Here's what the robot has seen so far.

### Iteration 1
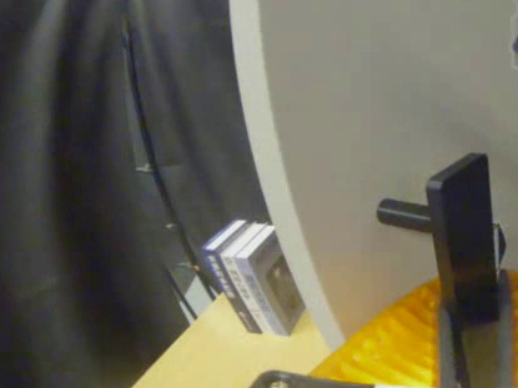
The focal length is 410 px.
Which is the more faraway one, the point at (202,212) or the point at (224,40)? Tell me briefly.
The point at (202,212) is deeper.

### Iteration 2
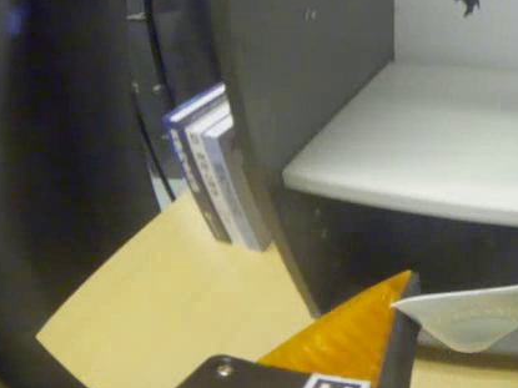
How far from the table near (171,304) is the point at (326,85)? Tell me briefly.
Around 456 mm, point to point.
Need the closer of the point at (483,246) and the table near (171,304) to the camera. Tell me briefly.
The closer one is the point at (483,246).

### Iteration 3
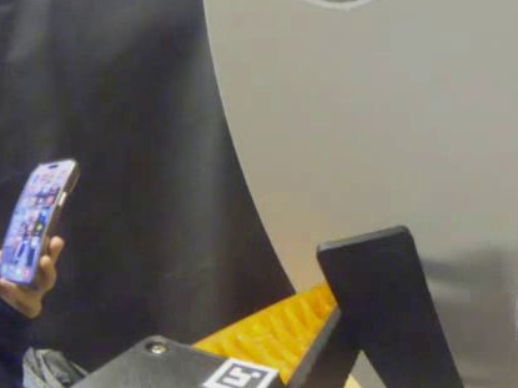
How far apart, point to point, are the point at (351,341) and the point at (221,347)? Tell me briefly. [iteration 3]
It comes to 44 mm.
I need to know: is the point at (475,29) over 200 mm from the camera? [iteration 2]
yes
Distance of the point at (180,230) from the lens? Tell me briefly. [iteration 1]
About 1141 mm.
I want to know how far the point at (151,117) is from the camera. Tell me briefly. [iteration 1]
That's 1039 mm.
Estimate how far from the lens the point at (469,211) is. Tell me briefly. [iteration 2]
Estimated at 232 mm.
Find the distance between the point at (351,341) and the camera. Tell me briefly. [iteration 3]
127 mm or so.
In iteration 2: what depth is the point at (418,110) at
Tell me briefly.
It's about 342 mm away.
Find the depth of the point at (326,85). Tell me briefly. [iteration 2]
About 336 mm from the camera.
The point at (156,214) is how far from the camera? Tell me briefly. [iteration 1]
1142 mm.
